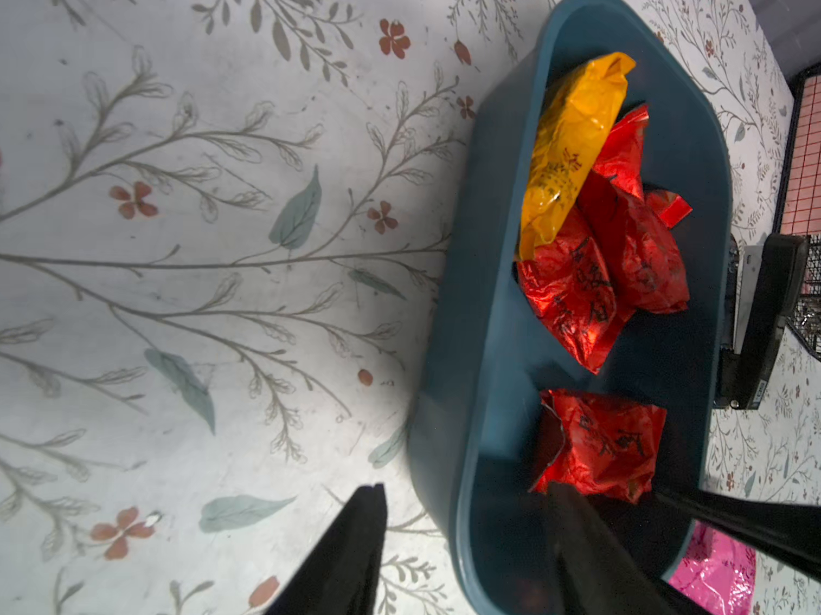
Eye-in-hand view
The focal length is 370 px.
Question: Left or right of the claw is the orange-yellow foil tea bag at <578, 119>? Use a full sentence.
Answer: From the hand's current position, the orange-yellow foil tea bag at <578, 119> is to the right.

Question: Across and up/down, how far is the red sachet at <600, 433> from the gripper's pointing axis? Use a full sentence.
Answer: The in-plane displacement from the gripper axis to the red sachet at <600, 433> amounts to 7.5 cm right and 6.2 cm down.

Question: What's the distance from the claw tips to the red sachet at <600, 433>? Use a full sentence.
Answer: The gap from the gripper tips to the red sachet at <600, 433> is around 12.8 cm.

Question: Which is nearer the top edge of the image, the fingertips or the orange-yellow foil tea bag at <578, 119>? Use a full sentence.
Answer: The orange-yellow foil tea bag at <578, 119> is nearer the top of the image than the fingertips.

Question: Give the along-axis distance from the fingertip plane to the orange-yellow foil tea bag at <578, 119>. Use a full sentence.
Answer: The fingertips would draw even with the orange-yellow foil tea bag at <578, 119> after a forward move of 10.4 cm.

